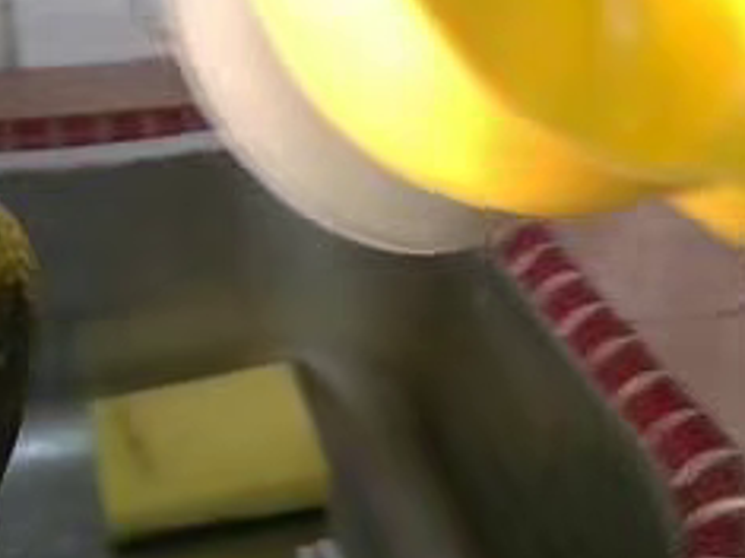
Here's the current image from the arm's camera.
the yellow sponge at pixel <210, 451> depth value	537 mm
length estimate for the yellow sponge at pixel <210, 451>	92 mm
the yellow sponge at pixel <210, 451> measured width	63 mm
